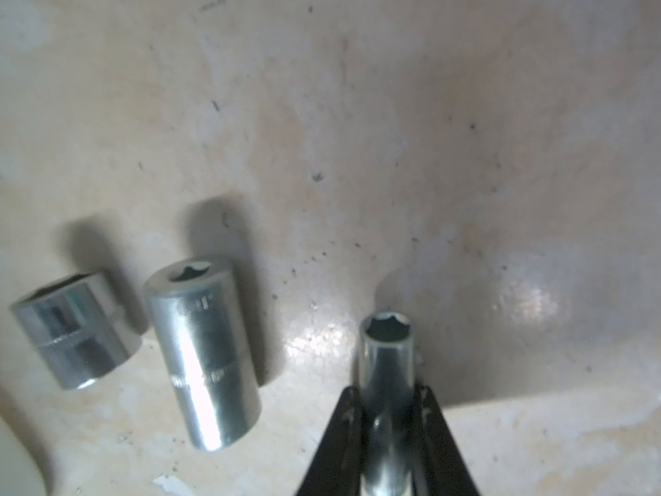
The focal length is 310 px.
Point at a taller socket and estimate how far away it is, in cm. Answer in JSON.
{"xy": [201, 354], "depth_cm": 7.7}
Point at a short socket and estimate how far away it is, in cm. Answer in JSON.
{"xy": [77, 330], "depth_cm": 8.2}
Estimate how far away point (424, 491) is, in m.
0.06
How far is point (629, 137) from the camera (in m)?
0.07
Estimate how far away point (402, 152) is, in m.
0.07
